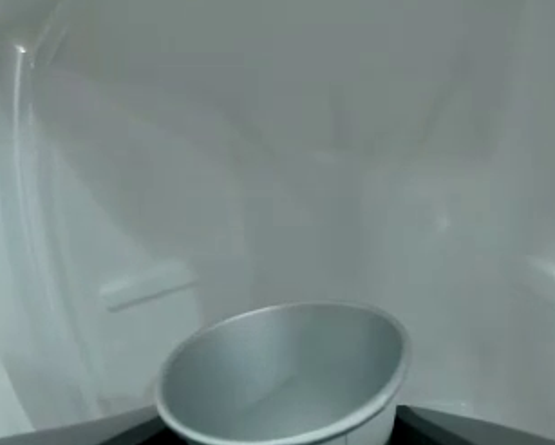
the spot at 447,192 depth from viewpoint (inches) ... 7.0
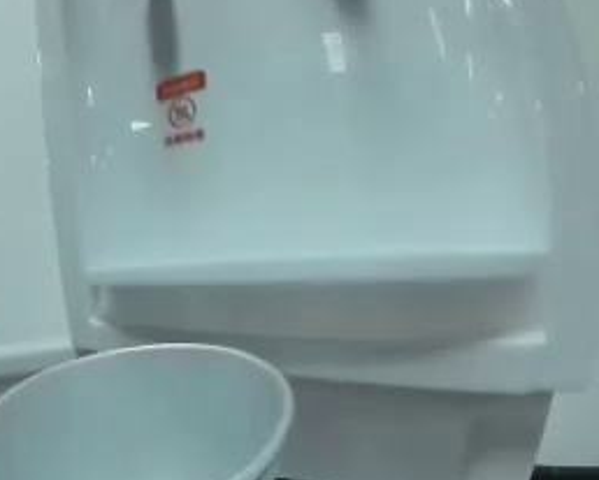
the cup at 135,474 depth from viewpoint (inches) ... 3.0
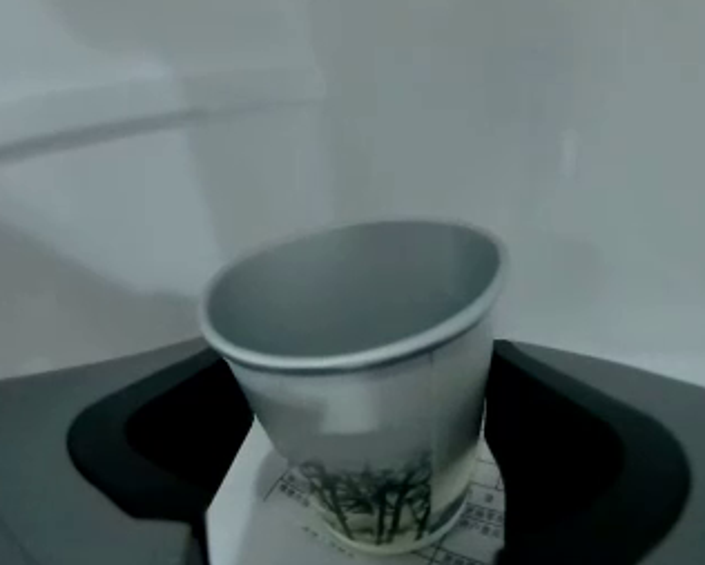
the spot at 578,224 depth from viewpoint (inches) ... 4.7
